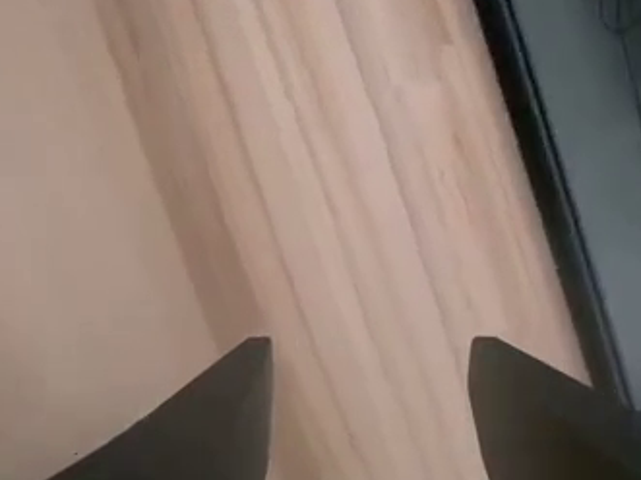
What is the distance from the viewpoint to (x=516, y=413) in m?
0.09

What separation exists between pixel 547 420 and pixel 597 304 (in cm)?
42.8

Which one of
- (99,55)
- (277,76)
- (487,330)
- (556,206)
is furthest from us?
(556,206)

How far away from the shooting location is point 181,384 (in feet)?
0.89

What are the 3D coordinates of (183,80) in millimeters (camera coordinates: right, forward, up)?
(-64, 293, 74)

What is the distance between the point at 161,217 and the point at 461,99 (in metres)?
0.23

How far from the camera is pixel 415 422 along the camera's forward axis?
1.161 feet

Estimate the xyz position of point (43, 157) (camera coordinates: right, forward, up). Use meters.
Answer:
(-0.110, 0.250, 0.033)

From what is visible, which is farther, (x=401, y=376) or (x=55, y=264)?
(x=401, y=376)

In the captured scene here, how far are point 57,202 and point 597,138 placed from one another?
233.2 cm

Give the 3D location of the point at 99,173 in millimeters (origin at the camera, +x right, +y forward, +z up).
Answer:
(-92, 263, 28)

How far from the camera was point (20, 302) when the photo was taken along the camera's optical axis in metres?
0.24

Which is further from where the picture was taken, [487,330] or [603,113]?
[603,113]

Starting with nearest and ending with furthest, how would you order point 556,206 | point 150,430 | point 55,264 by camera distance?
point 150,430 < point 55,264 < point 556,206

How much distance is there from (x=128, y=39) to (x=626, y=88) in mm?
2577

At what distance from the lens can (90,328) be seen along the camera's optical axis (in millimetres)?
251

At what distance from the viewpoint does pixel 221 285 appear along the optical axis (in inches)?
11.46

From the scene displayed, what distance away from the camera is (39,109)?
0.25 metres

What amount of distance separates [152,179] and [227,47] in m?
0.08

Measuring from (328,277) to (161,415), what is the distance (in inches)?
10.05

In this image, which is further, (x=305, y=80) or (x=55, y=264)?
(x=305, y=80)

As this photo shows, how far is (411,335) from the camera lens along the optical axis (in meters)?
0.36

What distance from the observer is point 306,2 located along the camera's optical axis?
348 millimetres
